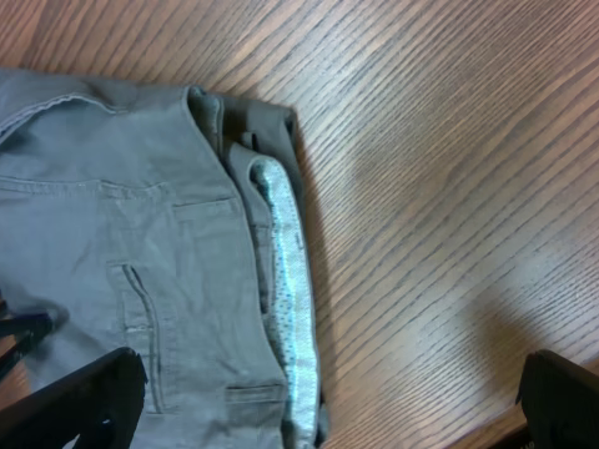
**Question:** Left of the end effector or right of it, where's the grey cloth at (x=129, y=181)? Reply in plain English.
**Answer:** Compared with the jaws, the grey cloth at (x=129, y=181) is off to the left.

**Question:** how far ahead of the gripper tips is the grey cloth at (x=129, y=181) along its axis
I need it in mm. Reply in plain English.
**Answer:** Along where the gripper points, the separation between its tips and the grey cloth at (x=129, y=181) is 203 mm.

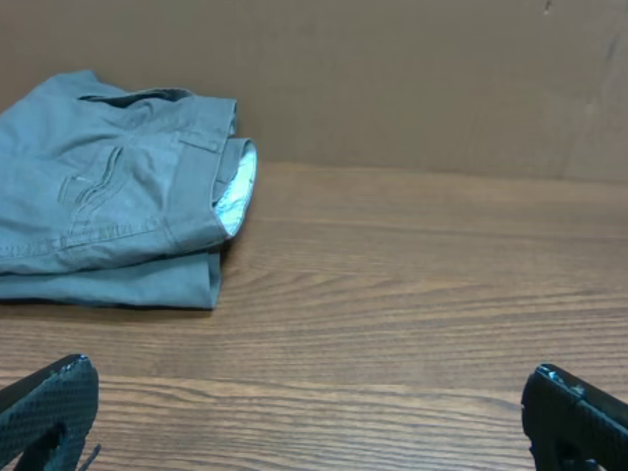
**Question:** Left of the end effector or right of it, where's the grey cloth at (x=57, y=213)? Reply in plain English.
**Answer:** Compared with the jaws, the grey cloth at (x=57, y=213) is off to the left.

**Question:** how far ahead of the gripper tips is the grey cloth at (x=57, y=213) along its axis
I need it in mm. Reply in plain English.
**Answer:** Along where the gripper points, the separation between its tips and the grey cloth at (x=57, y=213) is 229 mm.

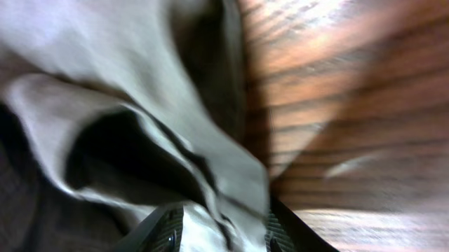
**Question:** Left of the end effector or right of it, where's the grey cloth at (x=131, y=61)? Reply in plain English.
**Answer:** Compared with the jaws, the grey cloth at (x=131, y=61) is off to the left.

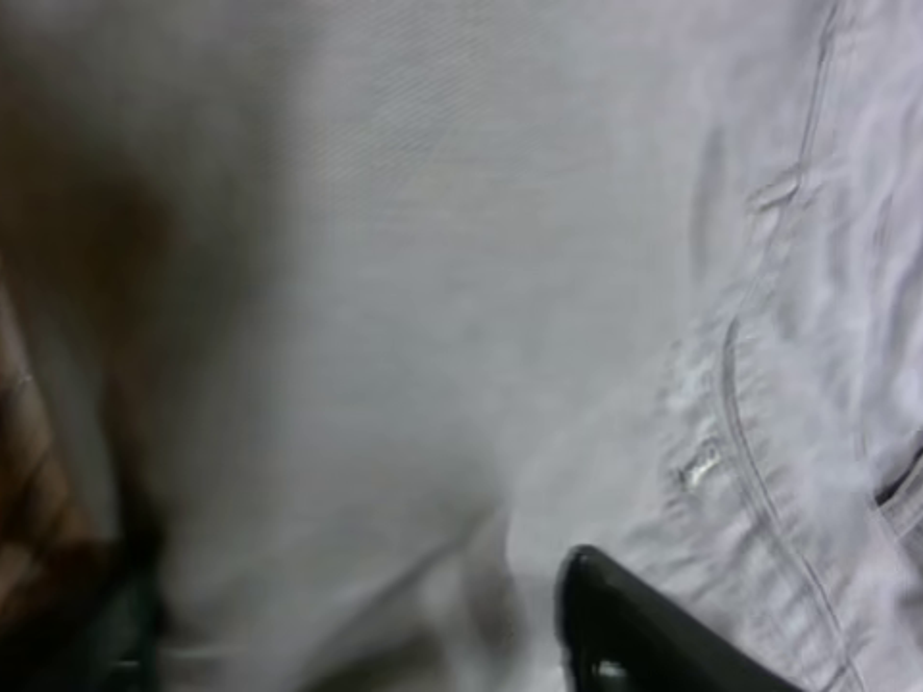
**Question:** Left of the end effector or right of it, where's the grey cloth at (x=483, y=268)? Reply in plain English.
**Answer:** Compared with the jaws, the grey cloth at (x=483, y=268) is off to the right.

